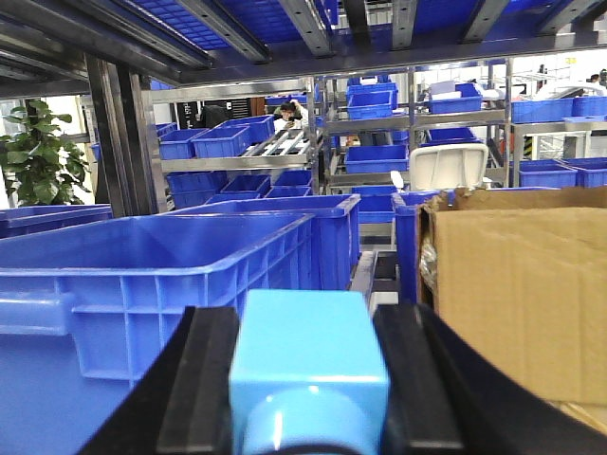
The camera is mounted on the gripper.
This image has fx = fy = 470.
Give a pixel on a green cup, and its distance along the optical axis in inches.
There isn't a green cup in this view.
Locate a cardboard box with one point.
x=517, y=295
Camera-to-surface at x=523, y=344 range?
About 15.4 inches.
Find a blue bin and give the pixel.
x=143, y=283
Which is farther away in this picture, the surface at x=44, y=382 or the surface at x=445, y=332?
The surface at x=44, y=382, by depth.
